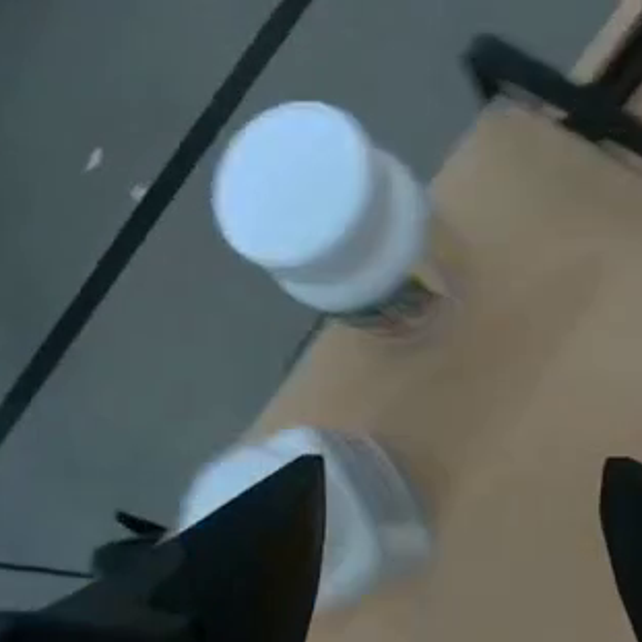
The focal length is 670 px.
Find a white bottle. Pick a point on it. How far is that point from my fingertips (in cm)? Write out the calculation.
Where the fingertips would meet: pixel (477, 494), depth ≈ 11.0 cm
White bottle: pixel (321, 203), depth ≈ 16.3 cm
Ahead = object depth - fingertip depth = 16.3 - 11.0 = 5.3 cm
Right of the fingertips ≈ -3.3 cm
Down from the fingertips ≈ -6.2 cm
Total distance = √(ahead² + right² + down²) = √(5.3² + (-3.3)² + (-6.2)²) = 8.8 cm
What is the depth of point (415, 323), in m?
0.225
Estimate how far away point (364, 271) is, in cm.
17.7
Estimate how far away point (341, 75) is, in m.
1.409
